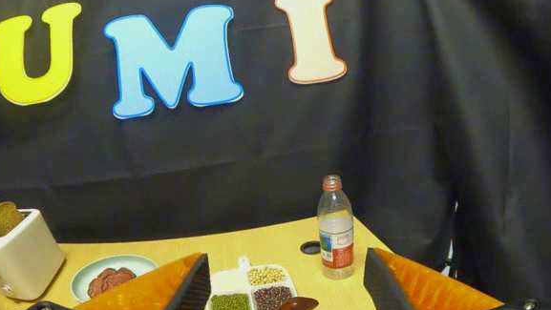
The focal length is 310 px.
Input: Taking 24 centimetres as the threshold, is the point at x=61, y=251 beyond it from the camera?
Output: Yes.
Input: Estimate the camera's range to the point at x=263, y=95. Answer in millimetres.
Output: 797 millimetres.
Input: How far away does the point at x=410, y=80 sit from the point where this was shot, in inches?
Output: 29.7 inches.
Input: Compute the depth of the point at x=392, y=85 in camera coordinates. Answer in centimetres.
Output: 78.4 centimetres.
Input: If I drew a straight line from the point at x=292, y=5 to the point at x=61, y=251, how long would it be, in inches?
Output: 38.1 inches.
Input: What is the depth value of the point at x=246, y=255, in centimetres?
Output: 63.5 centimetres.
